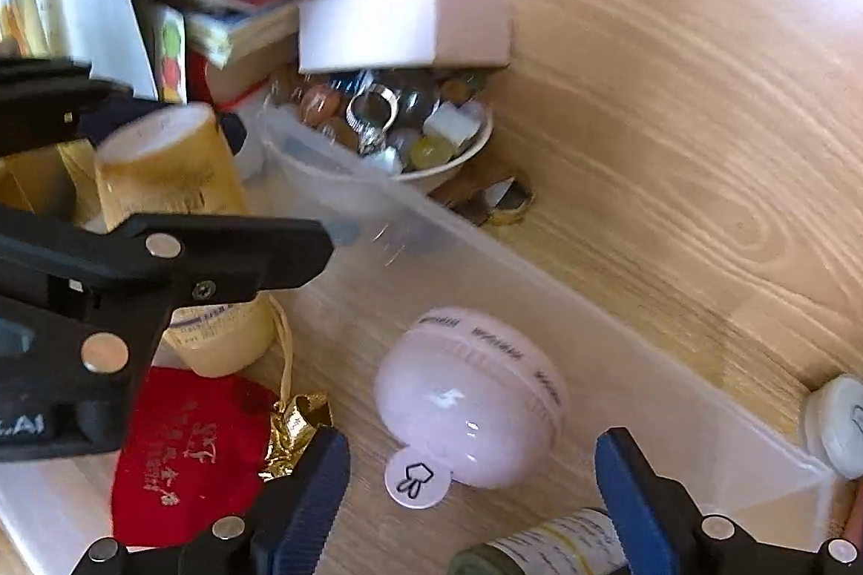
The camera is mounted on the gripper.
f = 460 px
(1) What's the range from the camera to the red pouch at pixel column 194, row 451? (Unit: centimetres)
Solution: roughly 13.1 cm
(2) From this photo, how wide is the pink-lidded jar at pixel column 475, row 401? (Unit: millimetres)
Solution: roughly 56 mm
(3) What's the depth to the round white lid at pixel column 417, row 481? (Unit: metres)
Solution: roughly 0.131 m
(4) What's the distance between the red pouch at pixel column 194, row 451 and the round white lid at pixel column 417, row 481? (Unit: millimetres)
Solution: roughly 77 mm
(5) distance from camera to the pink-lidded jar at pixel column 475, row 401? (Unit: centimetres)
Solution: roughly 12.2 cm
